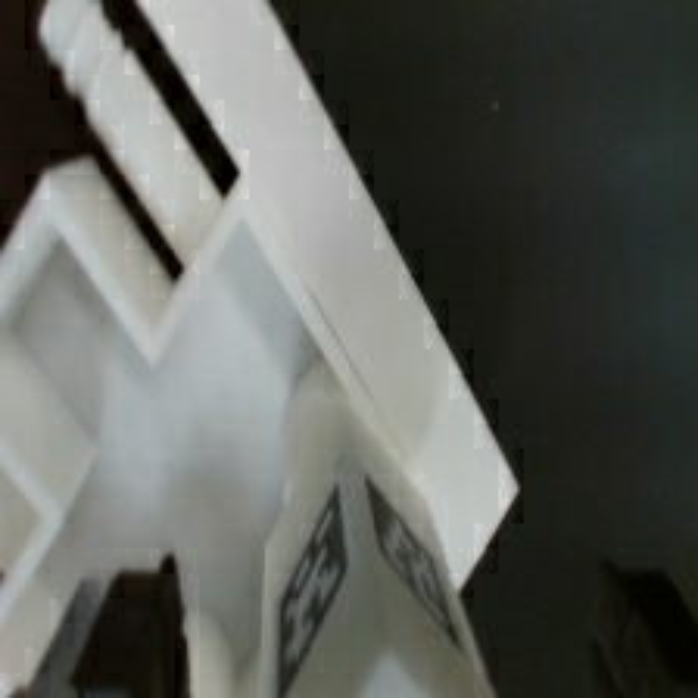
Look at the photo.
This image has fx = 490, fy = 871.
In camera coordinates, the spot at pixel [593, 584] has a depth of 19.3 centimeters.
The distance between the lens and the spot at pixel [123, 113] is 12.5 centimeters.
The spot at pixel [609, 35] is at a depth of 15.9 centimeters.
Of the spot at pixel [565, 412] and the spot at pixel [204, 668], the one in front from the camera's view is the spot at pixel [204, 668].
